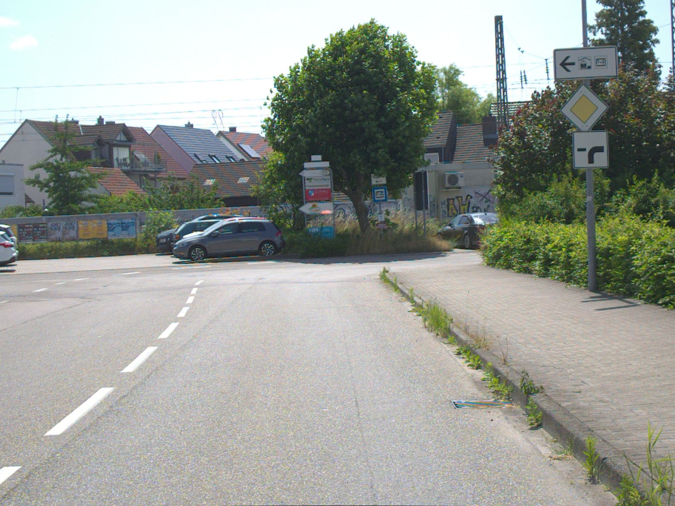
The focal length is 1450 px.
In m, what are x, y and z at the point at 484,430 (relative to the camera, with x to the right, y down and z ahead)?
(1.05, 1.27, 10.40)

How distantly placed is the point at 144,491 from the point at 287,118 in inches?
1974

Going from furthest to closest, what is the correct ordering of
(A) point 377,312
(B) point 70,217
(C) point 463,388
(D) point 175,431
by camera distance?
(B) point 70,217 → (A) point 377,312 → (C) point 463,388 → (D) point 175,431

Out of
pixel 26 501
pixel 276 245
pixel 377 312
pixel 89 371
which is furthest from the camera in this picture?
pixel 276 245

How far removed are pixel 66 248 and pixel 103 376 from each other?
4838 cm

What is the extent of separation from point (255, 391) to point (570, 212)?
72.1 ft

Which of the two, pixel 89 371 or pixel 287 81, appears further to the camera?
pixel 287 81

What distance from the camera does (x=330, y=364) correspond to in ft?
50.3

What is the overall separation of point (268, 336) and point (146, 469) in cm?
999

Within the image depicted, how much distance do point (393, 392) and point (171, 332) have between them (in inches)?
315

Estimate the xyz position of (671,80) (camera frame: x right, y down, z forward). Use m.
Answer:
(8.91, -4.56, 38.54)

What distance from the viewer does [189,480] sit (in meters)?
8.55

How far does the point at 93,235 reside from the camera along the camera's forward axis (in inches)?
2479

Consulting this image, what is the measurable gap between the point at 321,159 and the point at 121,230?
470 inches

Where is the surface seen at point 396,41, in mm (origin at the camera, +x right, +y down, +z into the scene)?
(2301, -8240, 56617)

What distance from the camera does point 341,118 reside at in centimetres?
5590

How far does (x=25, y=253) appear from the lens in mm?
52564

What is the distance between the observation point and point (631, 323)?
55.6 feet

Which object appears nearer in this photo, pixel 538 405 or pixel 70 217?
pixel 538 405

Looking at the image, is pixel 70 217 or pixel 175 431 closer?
pixel 175 431

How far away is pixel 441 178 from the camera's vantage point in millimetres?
64524

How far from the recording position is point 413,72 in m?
55.6

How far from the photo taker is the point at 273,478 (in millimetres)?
8576
